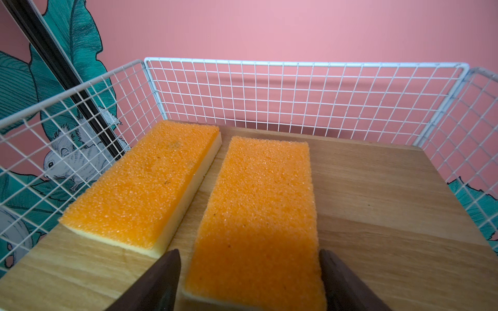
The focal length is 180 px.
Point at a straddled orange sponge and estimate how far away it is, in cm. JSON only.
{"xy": [255, 264], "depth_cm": 8.7}
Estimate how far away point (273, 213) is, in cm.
10.6
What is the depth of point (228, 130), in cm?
20.8
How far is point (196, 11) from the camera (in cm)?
30.5
